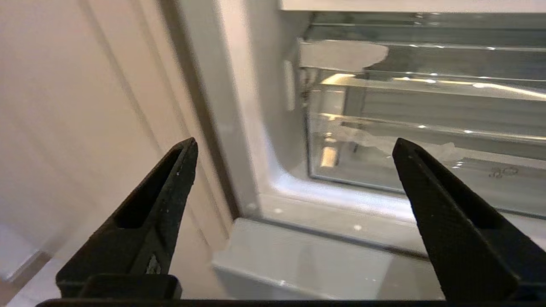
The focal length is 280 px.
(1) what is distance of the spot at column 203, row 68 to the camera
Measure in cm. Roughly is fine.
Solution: roughly 21 cm
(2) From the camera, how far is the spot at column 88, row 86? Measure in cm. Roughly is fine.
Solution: roughly 30 cm
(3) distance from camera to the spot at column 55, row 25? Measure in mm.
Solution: roughly 249 mm
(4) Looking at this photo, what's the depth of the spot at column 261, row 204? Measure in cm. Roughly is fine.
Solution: roughly 31 cm
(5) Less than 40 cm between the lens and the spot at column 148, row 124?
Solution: yes
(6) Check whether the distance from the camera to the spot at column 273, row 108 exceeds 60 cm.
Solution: no
